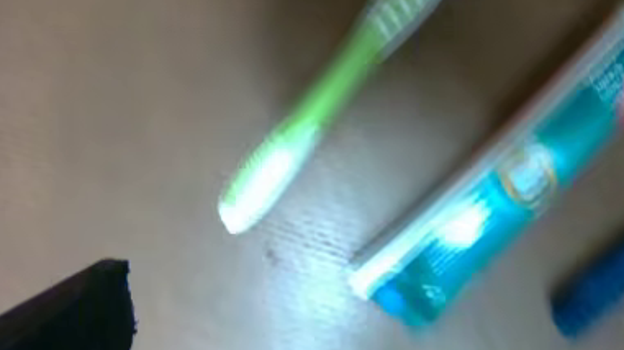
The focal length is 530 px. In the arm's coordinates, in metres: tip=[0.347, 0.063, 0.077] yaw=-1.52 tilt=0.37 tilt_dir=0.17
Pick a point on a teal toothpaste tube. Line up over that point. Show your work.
Teal toothpaste tube: pixel (411, 270)
Where the gripper would land: (379, 175)
Gap right in the image ≈ 0.011 m
Gap up in the image ≈ -0.030 m
Image right, in the arm's axes = (cos(yaw), sin(yaw)) = (cos(-1.52), sin(-1.52)) = (0.051, -0.999)
Image up, in the arm's axes = (-sin(yaw), cos(yaw)) = (0.999, 0.051)
Move = gap right · image right + gap up · image up = 0.011 · (0.051, -0.999) + (-0.030) · (0.999, 0.051) = (-0.029, -0.013) m
Target = tip + move = (0.347, 0.063) + (-0.029, -0.013) = (0.318, 0.050) m
Distance to move = √((-0.029)² + (-0.013)²) = 0.032 m
Lined up already (within 0.02 m)? 0.032 ≥ 0.02, so no
